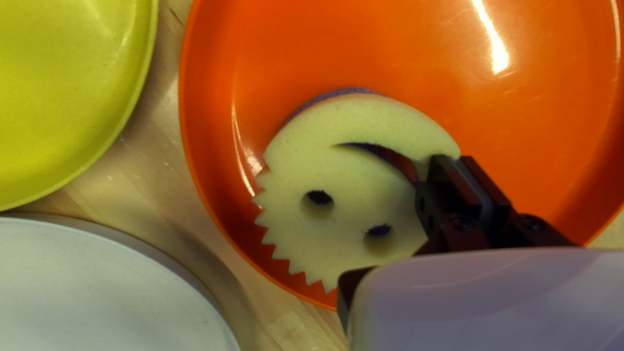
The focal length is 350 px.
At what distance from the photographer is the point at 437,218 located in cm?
12.4

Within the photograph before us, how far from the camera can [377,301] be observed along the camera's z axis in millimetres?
70

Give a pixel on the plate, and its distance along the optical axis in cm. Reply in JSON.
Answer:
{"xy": [403, 46], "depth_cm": 17.6}

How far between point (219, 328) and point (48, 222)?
0.126 m

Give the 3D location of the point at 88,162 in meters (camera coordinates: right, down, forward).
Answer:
(-0.106, -0.009, 0.165)

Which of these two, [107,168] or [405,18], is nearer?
[405,18]

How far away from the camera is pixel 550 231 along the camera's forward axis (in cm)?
10.7

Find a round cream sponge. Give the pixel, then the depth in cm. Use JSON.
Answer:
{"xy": [351, 124], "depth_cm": 14.2}

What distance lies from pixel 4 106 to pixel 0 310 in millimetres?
140

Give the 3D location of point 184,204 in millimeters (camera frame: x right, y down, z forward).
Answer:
(-75, 14, 207)

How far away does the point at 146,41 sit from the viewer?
0.151 m

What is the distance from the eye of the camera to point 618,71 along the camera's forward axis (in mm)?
186

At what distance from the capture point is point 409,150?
146mm

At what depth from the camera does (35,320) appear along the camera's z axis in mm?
231

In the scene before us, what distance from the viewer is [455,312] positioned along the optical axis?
66 millimetres

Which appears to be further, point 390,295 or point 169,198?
point 169,198

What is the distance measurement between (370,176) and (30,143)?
0.177 metres

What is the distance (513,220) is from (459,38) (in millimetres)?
106

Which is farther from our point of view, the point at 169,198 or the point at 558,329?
the point at 169,198
